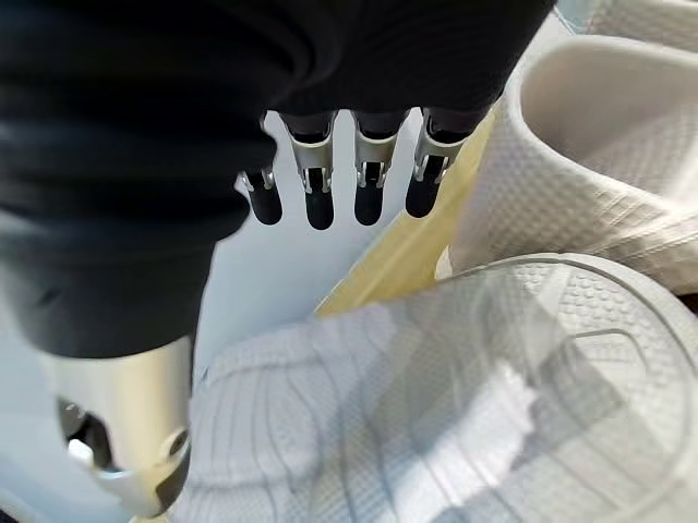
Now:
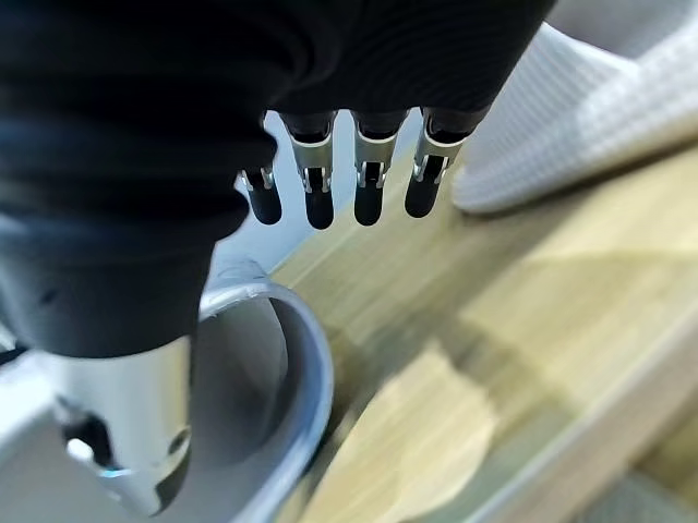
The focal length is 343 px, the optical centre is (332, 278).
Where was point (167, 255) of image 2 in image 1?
on the gripper
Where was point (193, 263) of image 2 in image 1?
on the gripper
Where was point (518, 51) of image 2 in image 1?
on the gripper
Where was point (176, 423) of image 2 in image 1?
on the gripper
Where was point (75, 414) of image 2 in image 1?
on the gripper
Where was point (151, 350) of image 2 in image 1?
on the gripper
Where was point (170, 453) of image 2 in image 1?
on the gripper
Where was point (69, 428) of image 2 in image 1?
on the gripper
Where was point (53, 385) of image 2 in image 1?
on the gripper
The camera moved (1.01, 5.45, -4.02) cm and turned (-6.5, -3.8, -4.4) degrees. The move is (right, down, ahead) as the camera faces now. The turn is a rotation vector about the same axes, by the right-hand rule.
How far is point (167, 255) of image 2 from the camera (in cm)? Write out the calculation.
Match in image 1: it moves with the camera, so can't triangulate
Depth ≈ 5.6 cm
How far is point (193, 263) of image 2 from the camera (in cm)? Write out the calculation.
Match in image 1: it moves with the camera, so can't triangulate
Depth ≈ 6.1 cm
